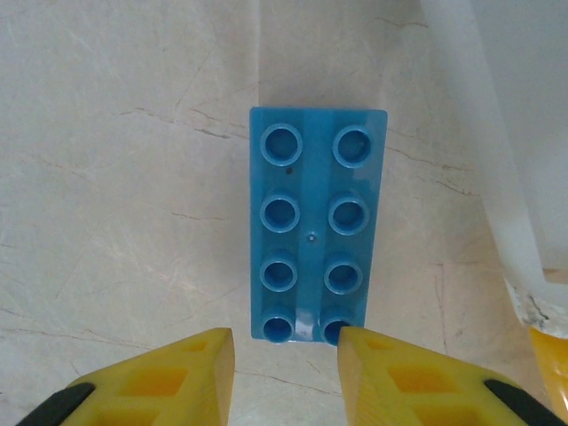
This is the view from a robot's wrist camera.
* **the spot at (234, 104) depth value (inches):** 4
* **estimated 3D distance, the spot at (14, 90) to the spot at (327, 90) (inches):** 4
* **the light blue lego near (315, 234) camera range (inches):** 4
